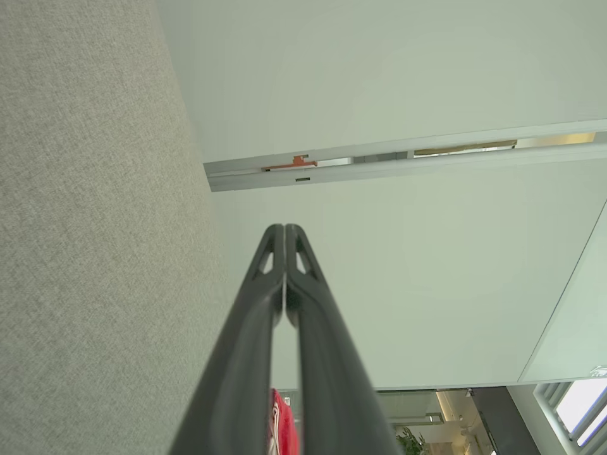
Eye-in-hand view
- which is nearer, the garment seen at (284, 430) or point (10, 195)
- Point (10, 195), by the look of it.
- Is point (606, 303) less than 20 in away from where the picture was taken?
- no
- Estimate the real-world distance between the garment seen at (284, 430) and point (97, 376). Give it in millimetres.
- 472 mm or so.
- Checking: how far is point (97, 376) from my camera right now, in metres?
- The depth is 0.185 m.
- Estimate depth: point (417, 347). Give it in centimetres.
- Roughly 108.2 cm from the viewpoint.
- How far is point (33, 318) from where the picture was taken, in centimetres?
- About 14.5 cm.
